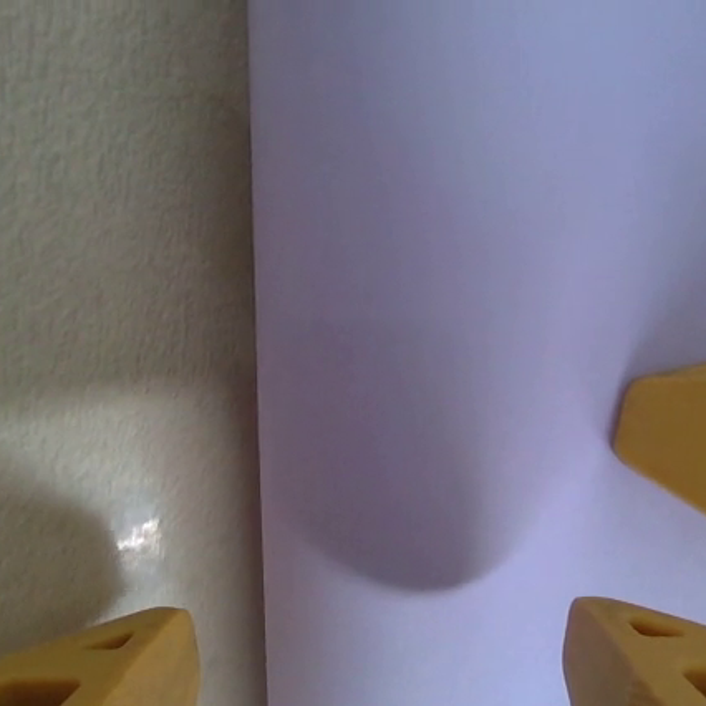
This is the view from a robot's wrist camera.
Operator: Up-down offset from the TCP line to the paper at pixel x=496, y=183, per the wrist camera?
Robot: up by 59 mm
Operator: Should the jaws be shifted right to match up with the paper? (Y/N)
Robot: Y
Operator: How much reach is still needed along the approach axis to get level with the paper?
Robot: 26 mm
